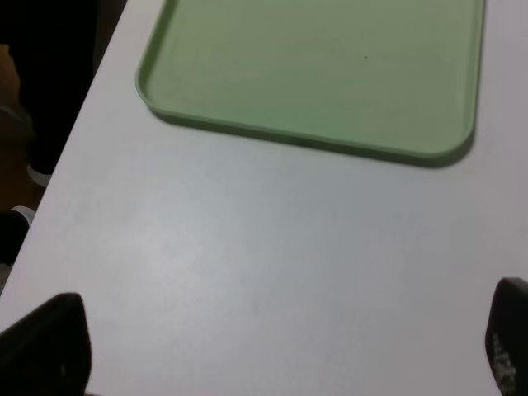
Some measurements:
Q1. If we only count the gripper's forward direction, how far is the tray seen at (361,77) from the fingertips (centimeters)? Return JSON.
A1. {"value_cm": 30.2}

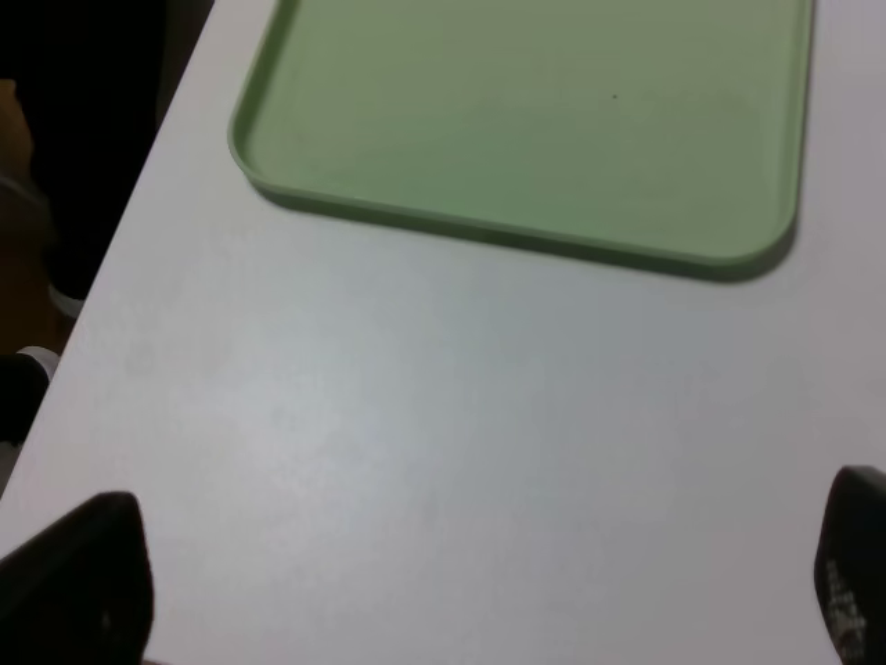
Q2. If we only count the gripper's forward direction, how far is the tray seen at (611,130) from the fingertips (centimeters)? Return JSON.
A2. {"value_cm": 30.2}

